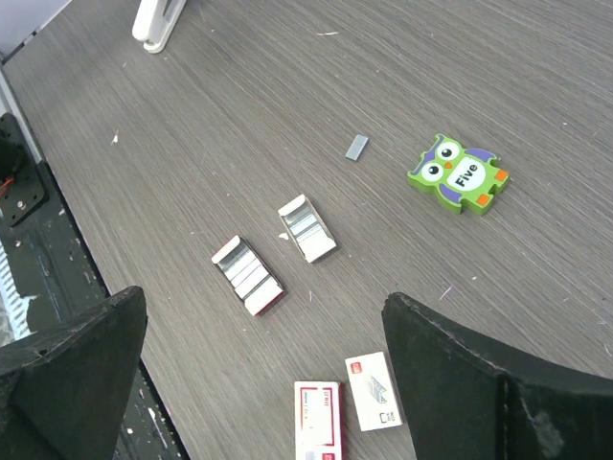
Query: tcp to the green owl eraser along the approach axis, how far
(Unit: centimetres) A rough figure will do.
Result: 18cm.
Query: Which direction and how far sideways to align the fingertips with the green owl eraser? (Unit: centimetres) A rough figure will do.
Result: Right: 16cm.
